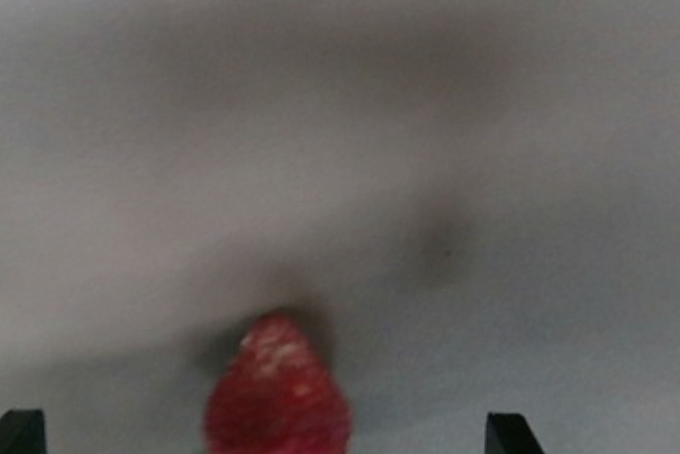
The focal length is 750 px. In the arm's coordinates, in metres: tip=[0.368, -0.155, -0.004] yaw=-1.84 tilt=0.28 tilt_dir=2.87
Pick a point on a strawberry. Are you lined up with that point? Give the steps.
Strawberry: at (276, 426)
Spot straight below the gripper: (267, 428)
Offset right in the image: about 0.003 m
Offset up in the image: about 0.015 m
Image right, in the arm's axes = (cos(yaw), sin(yaw)) = (cos(-1.84), sin(-1.84)) = (-0.266, -0.964)
Image up, in the arm's axes = (-sin(yaw), cos(yaw)) = (0.964, -0.266)
Move = offset right * image right + offset up * image up = 0.003 * (-0.266, -0.964) + 0.015 * (0.964, -0.266) = (0.014, -0.007) m
Target = tip + move = (0.368, -0.155) + (0.014, -0.007) = (0.382, -0.162) m
Length of the move = sqrt(0.014^2 + (-0.007)^2) = 0.016 m
Lined up (within 0.02 m)? 0.016 < 0.02, so yes
